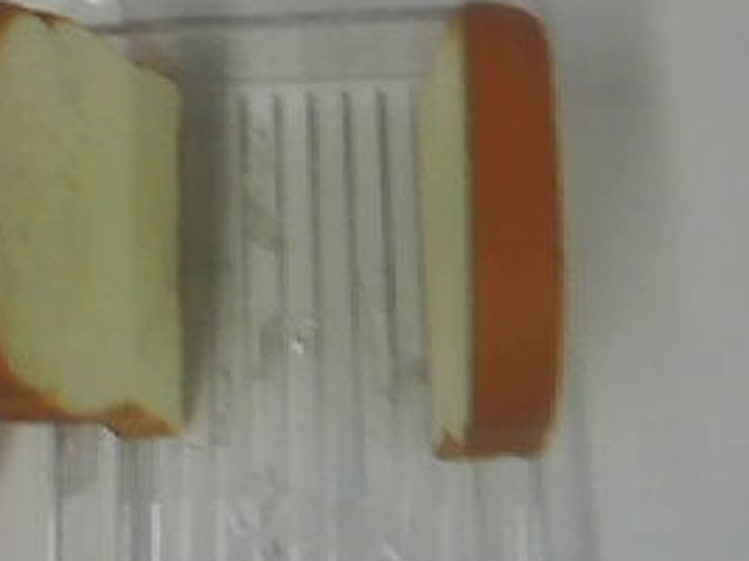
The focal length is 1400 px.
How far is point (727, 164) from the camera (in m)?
0.425
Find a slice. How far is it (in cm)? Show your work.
Pixel: (489, 164)
Opposite edges: (479, 3), (504, 451)
Apparent size = √((504 − 479)² + (451 − 3)²) = 449 px
Physical size ≈ 10.4 cm
Depth = focal length × physical size / apparent size = 1400 × 10.4 / 449 = 32.4 cm
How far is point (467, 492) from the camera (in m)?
0.416
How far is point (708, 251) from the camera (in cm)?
42.0
